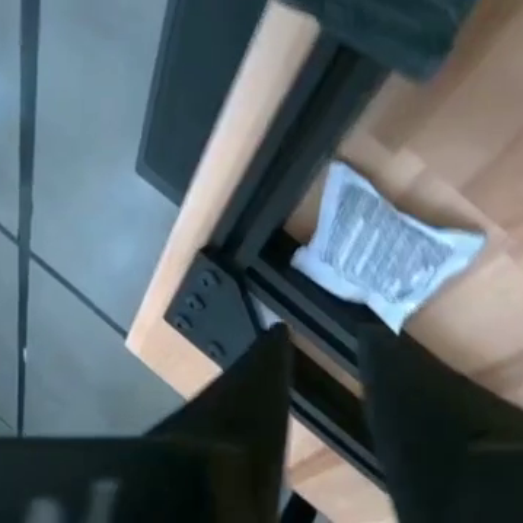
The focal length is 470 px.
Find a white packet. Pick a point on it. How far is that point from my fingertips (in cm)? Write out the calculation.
Where the fingertips would meet: pixel (329, 348), depth ≈ 11.0 cm
White packet: pixel (388, 255), depth ≈ 16.0 cm
Ahead = object depth - fingertip depth = 16.0 - 11.0 = 5.0 cm
Right of the fingertips ≈ 2.5 cm
Down from the fingertips ≈ -2.3 cm
Distance = √(ahead² + right² + down²) = √(5.0² + 2.5² + (-2.3)²) = 6.0 cm
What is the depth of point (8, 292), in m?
2.638
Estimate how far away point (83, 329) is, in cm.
240.8
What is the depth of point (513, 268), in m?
0.148
